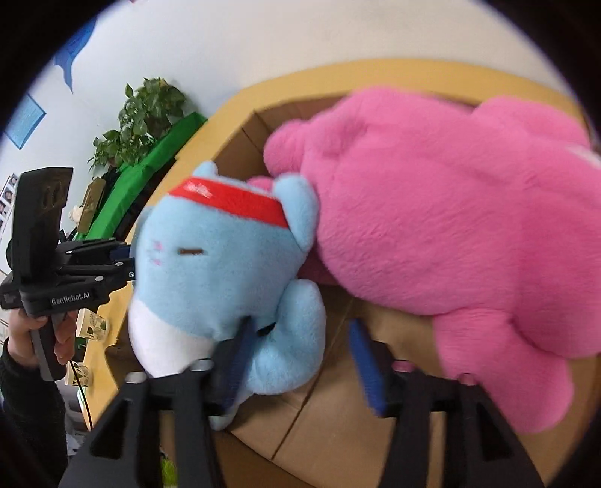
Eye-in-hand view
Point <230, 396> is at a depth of 7 cm.
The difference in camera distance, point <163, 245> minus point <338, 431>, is -3 cm.
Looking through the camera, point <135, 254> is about 16 cm away.
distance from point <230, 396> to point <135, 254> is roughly 16 cm
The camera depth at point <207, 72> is 66 cm.
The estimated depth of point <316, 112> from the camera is 25 cm.
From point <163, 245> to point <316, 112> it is 24 cm.
